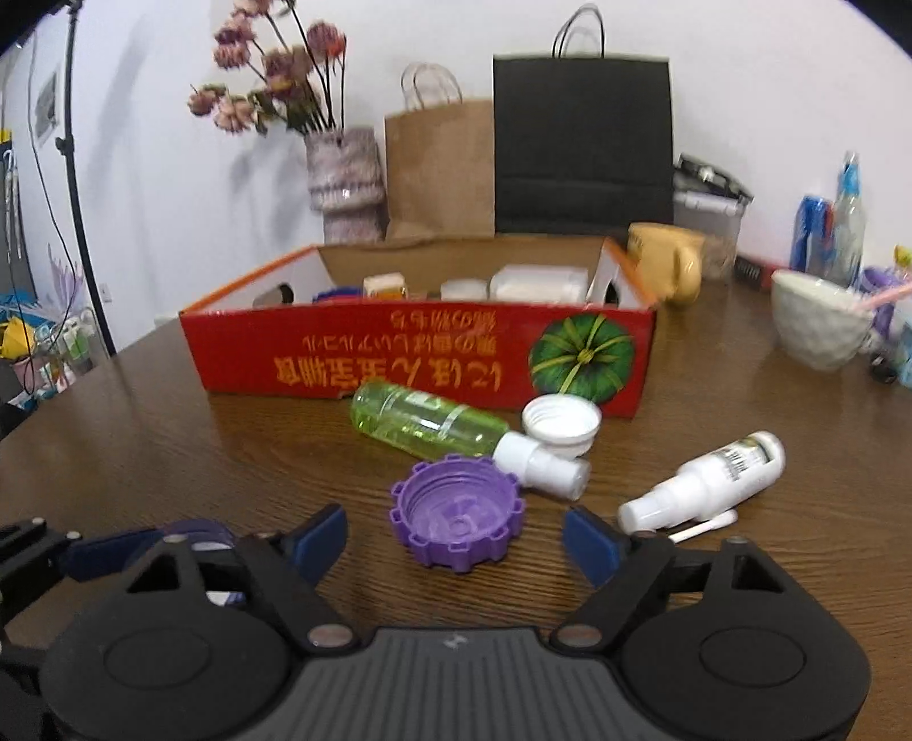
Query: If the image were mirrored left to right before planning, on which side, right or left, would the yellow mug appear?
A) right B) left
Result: B
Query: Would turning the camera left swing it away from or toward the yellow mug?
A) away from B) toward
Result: A
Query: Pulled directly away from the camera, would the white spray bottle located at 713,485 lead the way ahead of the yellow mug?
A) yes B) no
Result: B
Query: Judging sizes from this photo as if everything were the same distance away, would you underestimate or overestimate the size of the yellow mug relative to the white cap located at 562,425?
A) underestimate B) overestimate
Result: A
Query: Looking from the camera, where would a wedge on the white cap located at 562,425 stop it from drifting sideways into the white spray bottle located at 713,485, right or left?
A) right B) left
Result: A
